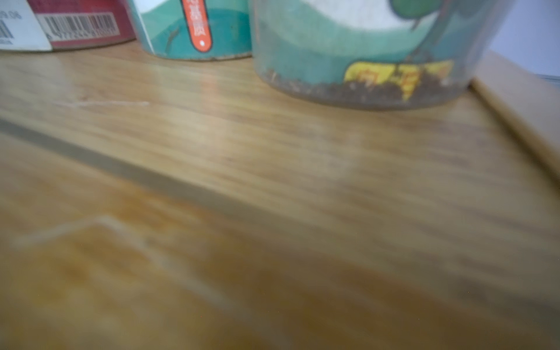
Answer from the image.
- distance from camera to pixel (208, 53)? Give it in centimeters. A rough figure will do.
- 9 centimeters
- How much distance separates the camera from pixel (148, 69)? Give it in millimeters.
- 83 millimeters
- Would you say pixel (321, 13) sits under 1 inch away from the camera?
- No
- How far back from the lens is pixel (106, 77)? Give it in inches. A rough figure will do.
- 3 inches
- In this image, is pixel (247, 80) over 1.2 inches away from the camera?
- Yes
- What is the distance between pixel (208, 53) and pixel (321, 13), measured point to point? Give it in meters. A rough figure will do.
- 0.06 meters
